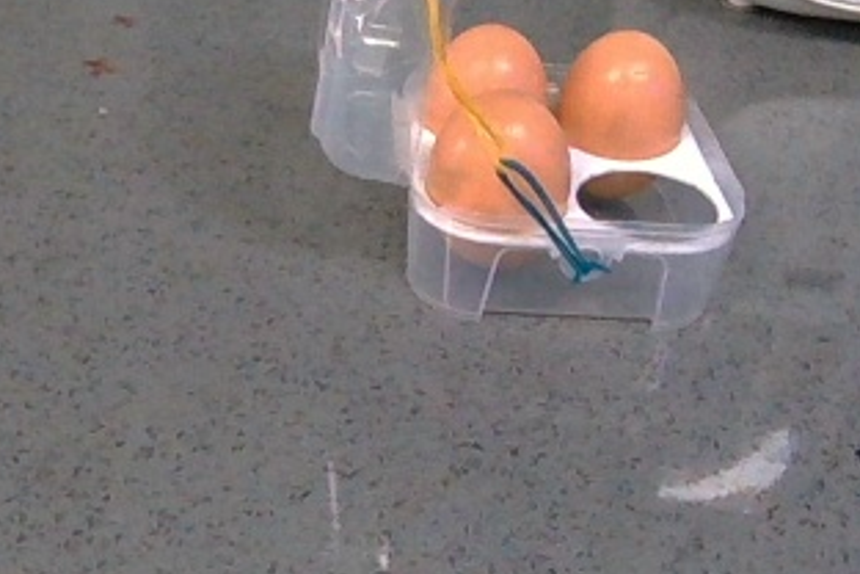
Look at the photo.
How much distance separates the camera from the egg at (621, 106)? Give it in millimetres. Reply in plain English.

Measured from the camera, the egg at (621, 106) is 348 millimetres away.

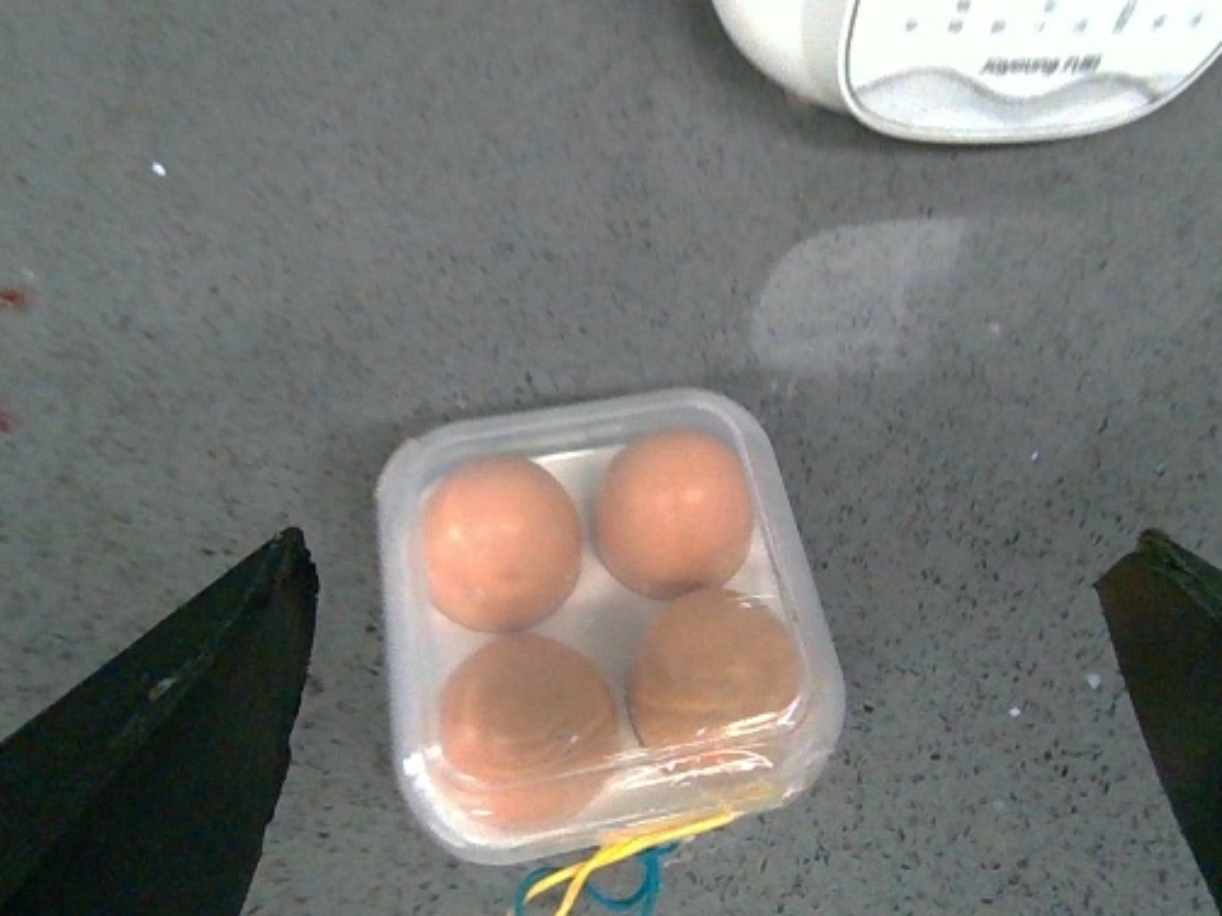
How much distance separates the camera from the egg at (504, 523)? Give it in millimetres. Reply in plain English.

Measured from the camera, the egg at (504, 523) is 224 millimetres away.

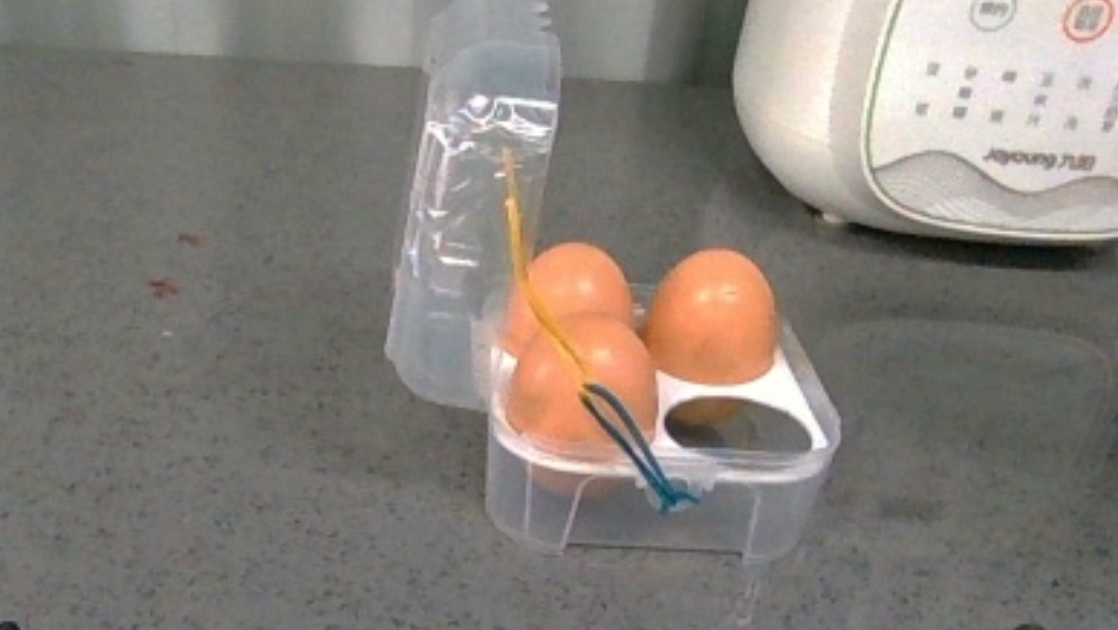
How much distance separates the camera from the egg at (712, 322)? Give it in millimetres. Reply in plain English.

Measured from the camera, the egg at (712, 322) is 348 millimetres away.

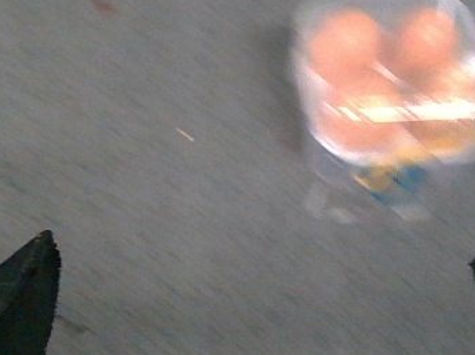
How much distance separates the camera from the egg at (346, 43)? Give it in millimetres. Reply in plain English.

Measured from the camera, the egg at (346, 43) is 298 millimetres away.

